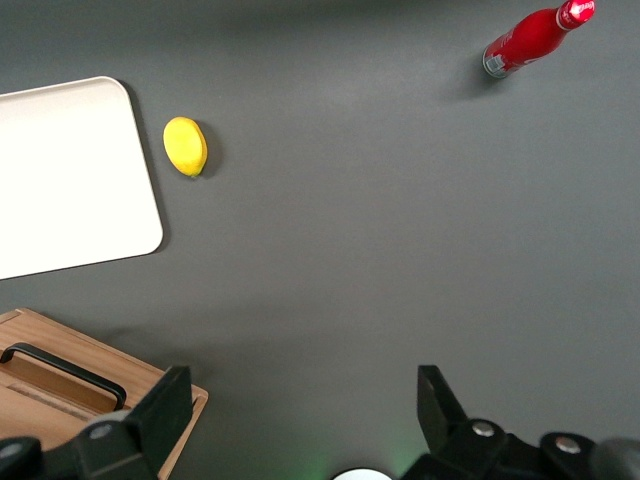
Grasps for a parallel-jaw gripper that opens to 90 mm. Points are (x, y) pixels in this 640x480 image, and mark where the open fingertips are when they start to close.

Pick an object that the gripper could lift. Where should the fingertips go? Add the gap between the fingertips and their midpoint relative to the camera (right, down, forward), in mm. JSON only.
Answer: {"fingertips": [[188, 116], [191, 177]], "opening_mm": 90, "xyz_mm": [-203, -140, 579]}

